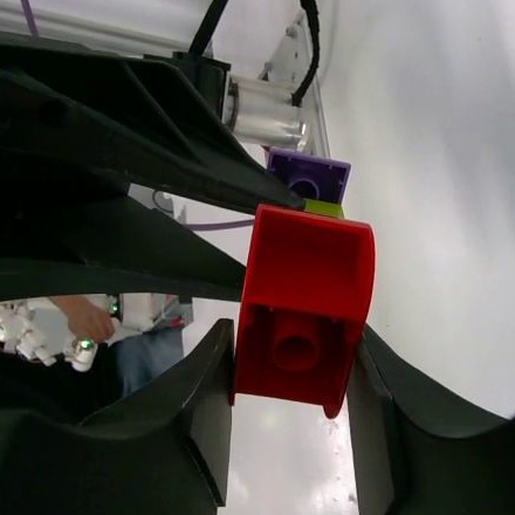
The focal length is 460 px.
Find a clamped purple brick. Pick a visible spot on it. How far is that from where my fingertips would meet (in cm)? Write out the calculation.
Where the fingertips would meet: pixel (292, 329), depth: about 14.9 cm
Clamped purple brick: pixel (311, 177), depth: about 17.3 cm
Forward = object depth - fingertip depth = 17.3 - 14.9 = 2.4 cm
Right of the fingertips: about 0.7 cm
Down from the fingertips: about -5.3 cm
Total distance = sqrt(forward^2 + right^2 + down^2) = sqrt(2.4^2 + 0.7^2 + (-5.3)^2) = 5.9 cm
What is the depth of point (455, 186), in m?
0.311
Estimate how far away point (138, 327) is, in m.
1.119
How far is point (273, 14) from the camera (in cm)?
56.0
